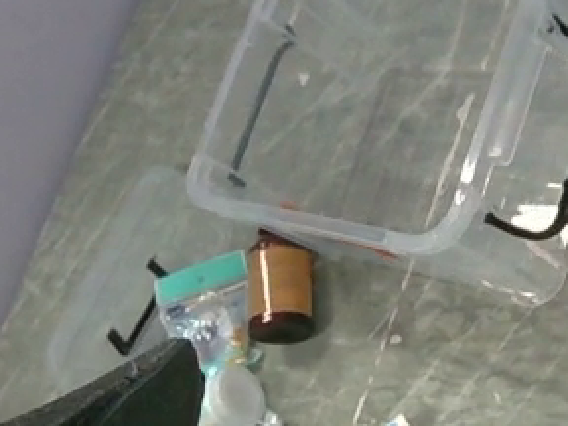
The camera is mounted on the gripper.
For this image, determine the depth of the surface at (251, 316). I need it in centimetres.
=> Approx. 54.0 centimetres.
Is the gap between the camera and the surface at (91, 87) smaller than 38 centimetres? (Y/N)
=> N.
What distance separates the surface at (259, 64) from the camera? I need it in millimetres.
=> Approx. 527 millimetres.
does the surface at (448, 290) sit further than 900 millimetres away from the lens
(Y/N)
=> N.
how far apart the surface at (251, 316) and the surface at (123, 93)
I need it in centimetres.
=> Approx. 41.0 centimetres.
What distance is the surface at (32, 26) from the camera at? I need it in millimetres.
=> Approx. 875 millimetres.
